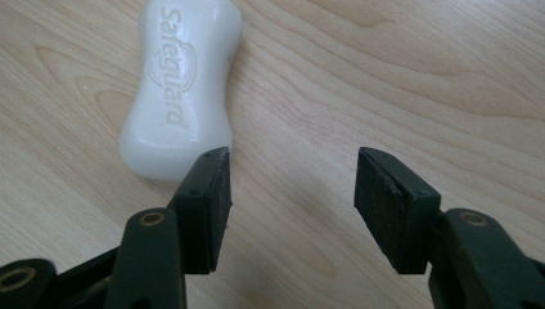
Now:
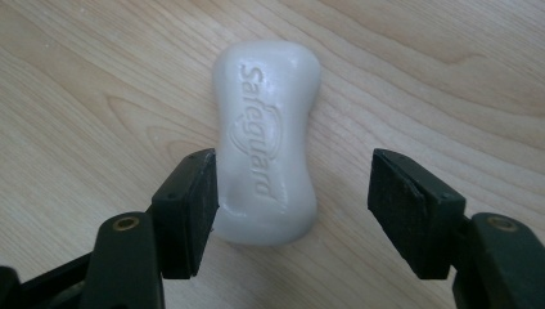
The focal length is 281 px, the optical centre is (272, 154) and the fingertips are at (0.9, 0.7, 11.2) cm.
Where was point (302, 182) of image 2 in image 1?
[216, 115]
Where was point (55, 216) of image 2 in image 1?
out of view
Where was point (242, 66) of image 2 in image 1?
[162, 7]
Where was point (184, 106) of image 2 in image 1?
[115, 58]
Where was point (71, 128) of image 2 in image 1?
out of view
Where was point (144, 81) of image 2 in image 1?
[76, 34]
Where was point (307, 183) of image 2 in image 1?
[223, 117]
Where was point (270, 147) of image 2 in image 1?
[183, 80]
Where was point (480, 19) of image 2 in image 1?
out of view
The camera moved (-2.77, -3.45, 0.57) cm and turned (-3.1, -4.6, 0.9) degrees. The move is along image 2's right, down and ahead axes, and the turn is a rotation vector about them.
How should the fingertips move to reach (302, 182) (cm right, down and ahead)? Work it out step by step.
Match in image 1: (216, 115)
Lens distortion: small
Without the rotation = (216, 115) rotated by (3.1, 4.6, -0.9) degrees = (238, 101)
Disparity in y = 101 - 182 = -81 px
Pixels from centre = 101 - 154 = -53 px
Depth = (focal length · move down - pixels from centre · move ahead) / disparity = (281 · (-3.45) - (-53) · 0.57) / (-81) = (-969.45 - (-30.21)) / (-81) = -939.24 / (-81) = 11.6 cm
Right of the camera = (x - centre x) · depth / focal length = (302 - 272) · 11.6 / 281 = 1.2 cm
Down from the camera = (y - centre y) · depth / focal length = (182 - 154) · 11.6 / 281 = 1.2 cm
Offset = (right, down, depth) - fingertips = (1.2, 1.2, 11.6) - (0.9, 0.7, 11.2) = (0.3, 0.5, 0.4) cm
Between the fingers? yes
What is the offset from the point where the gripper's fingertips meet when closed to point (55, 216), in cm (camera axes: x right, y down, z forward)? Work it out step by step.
Match in image 1: out of view, so can't triangulate
Depth ≈ 15.3 cm
Right of the camera ≈ -11.9 cm
Down from the camera ≈ 3.5 cm
Offset = (right, down, depth) - fingertips = (-11.9, 3.5, 15.3) - (0.9, 0.7, 11.2) = (-12.8, 2.8, 4.1) cm
Between the fingers? no
